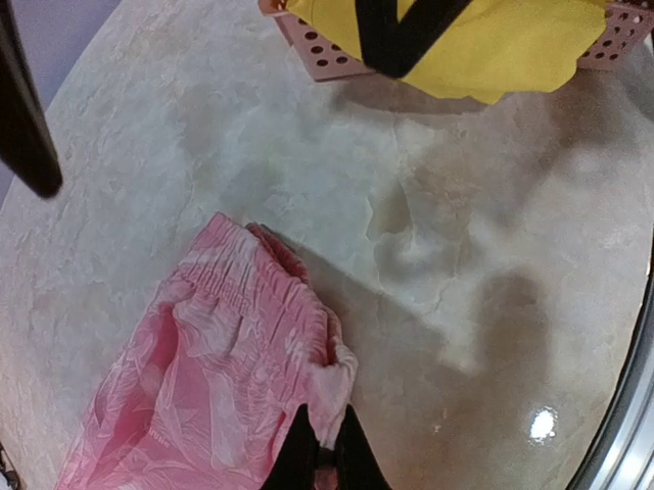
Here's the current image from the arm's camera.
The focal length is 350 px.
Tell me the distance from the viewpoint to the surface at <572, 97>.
207 millimetres
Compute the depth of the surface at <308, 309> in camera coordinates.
208 millimetres
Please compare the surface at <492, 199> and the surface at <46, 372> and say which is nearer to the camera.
the surface at <492, 199>
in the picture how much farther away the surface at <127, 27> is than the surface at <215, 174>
106 millimetres
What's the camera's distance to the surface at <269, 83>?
272 millimetres
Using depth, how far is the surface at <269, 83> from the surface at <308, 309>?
190 millimetres
